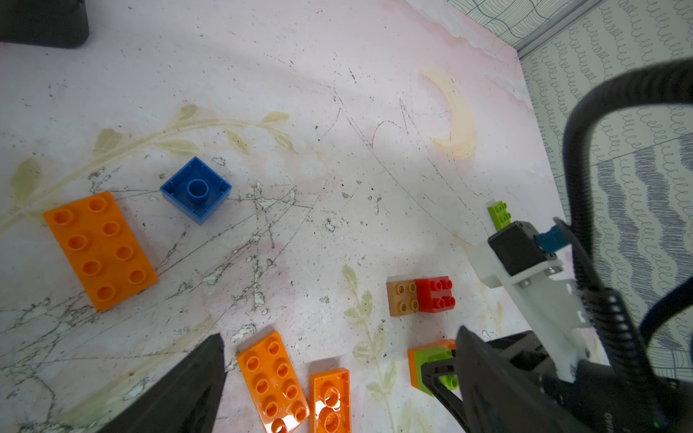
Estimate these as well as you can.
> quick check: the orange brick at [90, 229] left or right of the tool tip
Left
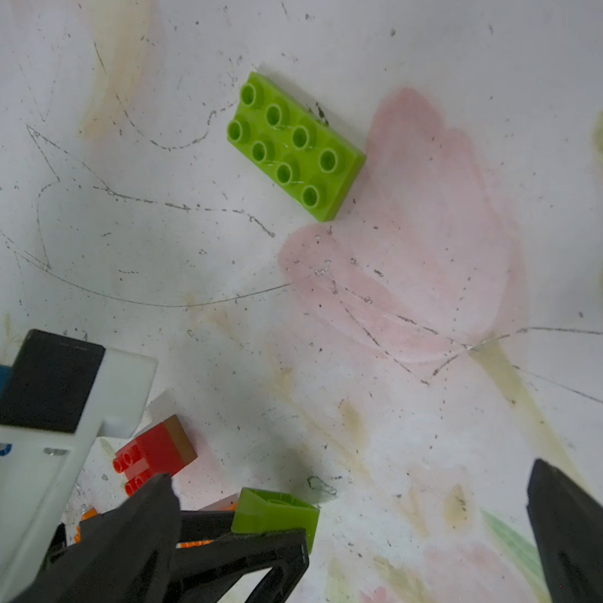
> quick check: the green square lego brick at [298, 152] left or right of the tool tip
Left
